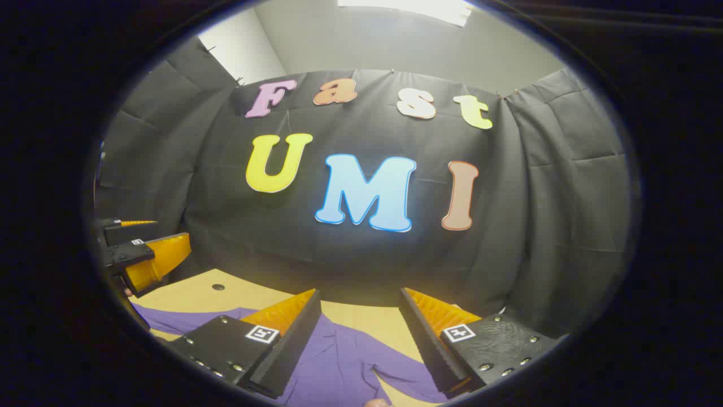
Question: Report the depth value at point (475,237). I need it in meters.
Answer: I'd estimate 0.609 meters.

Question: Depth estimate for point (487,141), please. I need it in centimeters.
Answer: Around 63.6 centimeters.

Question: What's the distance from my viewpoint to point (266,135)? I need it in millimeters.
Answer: Point (266,135) sits about 707 millimeters away.

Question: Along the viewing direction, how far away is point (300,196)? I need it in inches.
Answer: Close to 26.2 inches.

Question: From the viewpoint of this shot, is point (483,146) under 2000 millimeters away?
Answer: yes

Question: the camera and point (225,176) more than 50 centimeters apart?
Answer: yes

